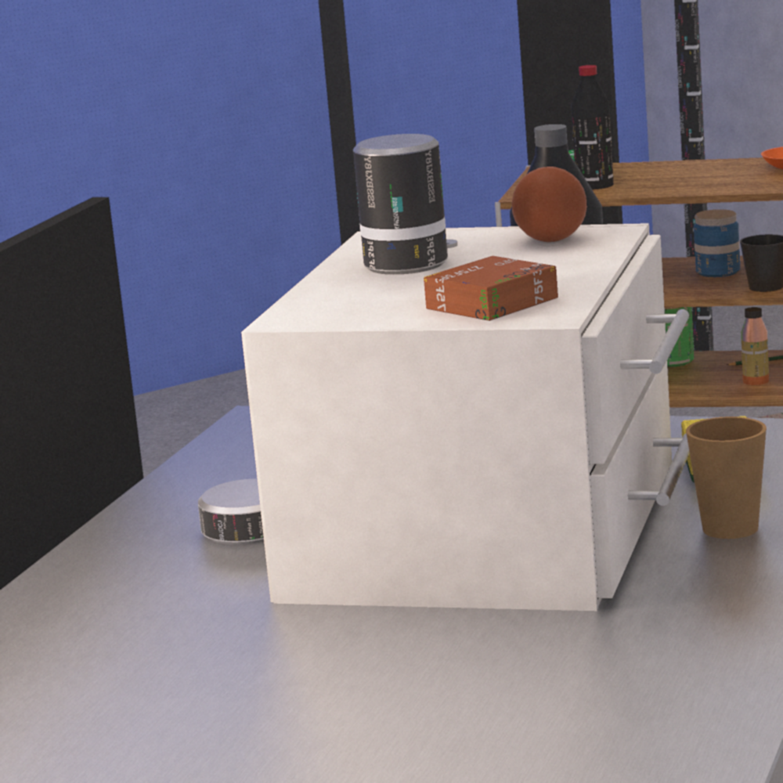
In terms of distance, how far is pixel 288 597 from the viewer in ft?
6.120

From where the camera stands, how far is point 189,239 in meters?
5.539

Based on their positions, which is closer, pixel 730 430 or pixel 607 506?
pixel 607 506

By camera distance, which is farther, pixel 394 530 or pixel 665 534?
pixel 665 534

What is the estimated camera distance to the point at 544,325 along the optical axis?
1.749 metres

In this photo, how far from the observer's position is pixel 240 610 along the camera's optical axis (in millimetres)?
1862

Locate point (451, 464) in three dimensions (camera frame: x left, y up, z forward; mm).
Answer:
(-48, -58, 1791)

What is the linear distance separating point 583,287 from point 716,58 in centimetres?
416.6

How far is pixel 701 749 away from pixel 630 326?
45.2cm

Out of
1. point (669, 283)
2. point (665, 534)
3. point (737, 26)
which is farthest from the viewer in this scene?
point (737, 26)

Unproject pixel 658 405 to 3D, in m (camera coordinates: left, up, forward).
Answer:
(-0.241, -0.013, 2.028)

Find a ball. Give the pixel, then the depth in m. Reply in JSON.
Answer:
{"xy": [549, 204], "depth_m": 1.975}

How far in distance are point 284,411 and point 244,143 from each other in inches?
150.02

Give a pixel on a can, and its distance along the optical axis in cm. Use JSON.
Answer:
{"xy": [232, 513], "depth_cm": 199.9}

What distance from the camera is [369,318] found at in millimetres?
1815

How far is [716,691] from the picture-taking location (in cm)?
163.4

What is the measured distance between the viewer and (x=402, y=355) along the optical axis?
1.774 metres

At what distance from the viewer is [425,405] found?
5.845 feet

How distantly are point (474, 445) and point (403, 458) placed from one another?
0.196 feet
